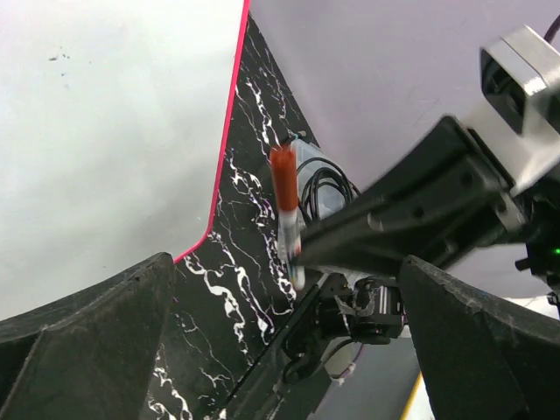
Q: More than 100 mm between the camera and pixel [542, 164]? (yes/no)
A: Yes
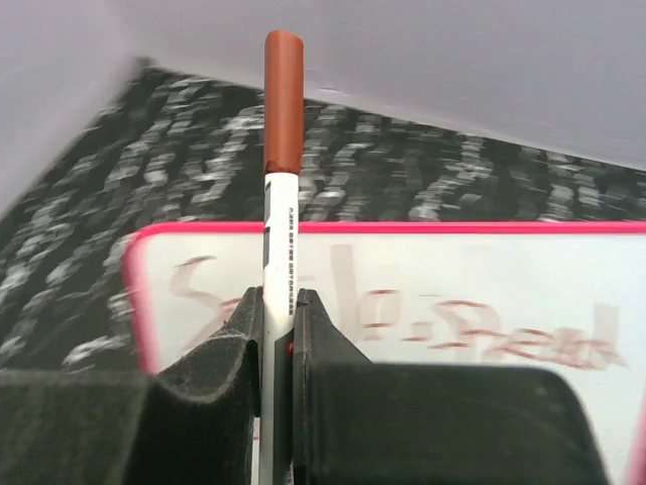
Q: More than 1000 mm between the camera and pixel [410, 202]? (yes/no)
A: No
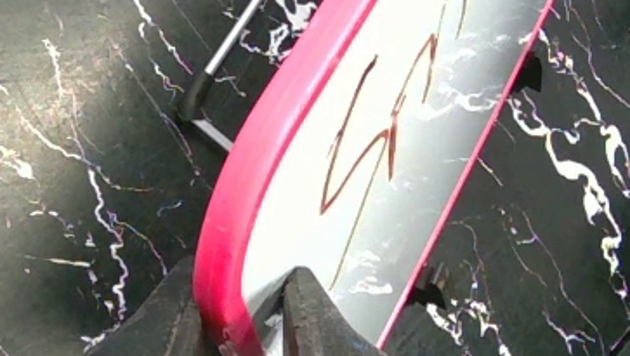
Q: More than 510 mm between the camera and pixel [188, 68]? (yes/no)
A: No
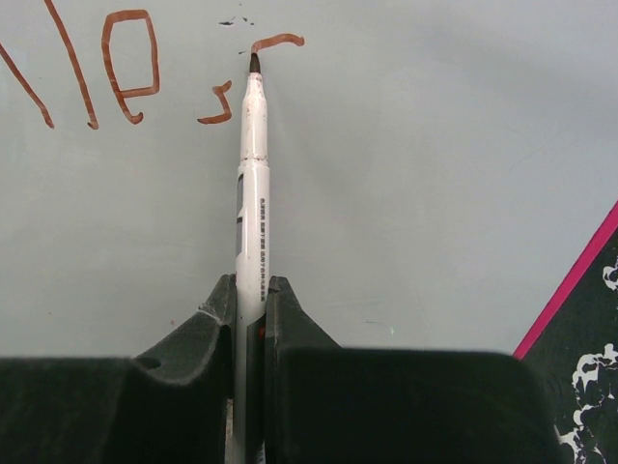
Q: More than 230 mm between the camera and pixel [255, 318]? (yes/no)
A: No
